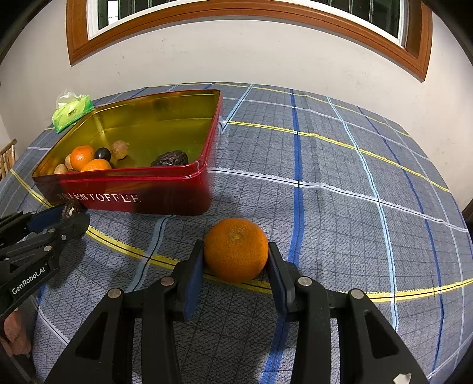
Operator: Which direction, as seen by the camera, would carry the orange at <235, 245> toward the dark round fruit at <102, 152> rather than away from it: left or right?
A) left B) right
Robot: A) left
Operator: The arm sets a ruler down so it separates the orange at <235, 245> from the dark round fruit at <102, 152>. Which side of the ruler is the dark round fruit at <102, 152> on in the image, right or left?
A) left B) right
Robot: A) left
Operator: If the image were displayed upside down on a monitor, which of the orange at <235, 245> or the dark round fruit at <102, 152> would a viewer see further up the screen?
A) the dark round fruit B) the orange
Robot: B) the orange
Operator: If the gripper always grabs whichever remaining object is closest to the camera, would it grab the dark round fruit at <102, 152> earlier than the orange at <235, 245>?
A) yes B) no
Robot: B) no
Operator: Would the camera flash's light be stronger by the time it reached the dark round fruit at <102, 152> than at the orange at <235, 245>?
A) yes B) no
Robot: B) no
